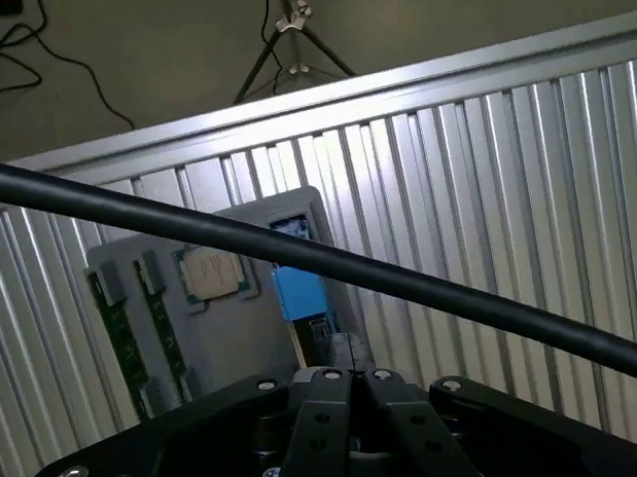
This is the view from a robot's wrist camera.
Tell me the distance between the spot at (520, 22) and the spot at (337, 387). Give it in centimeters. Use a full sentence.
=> The distance of the spot at (520, 22) from the spot at (337, 387) is about 140.1 cm.
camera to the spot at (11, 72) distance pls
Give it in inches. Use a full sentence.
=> In camera coordinates, the spot at (11, 72) has a depth of 46.0 in.
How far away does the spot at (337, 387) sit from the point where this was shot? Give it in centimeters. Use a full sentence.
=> The spot at (337, 387) lies at roughly 10.6 cm from the camera.
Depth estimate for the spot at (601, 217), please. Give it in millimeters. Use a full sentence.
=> In camera coordinates, the spot at (601, 217) has a depth of 348 mm.
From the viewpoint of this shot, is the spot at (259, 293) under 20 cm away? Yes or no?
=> no
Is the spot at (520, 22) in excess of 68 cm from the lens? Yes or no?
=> yes
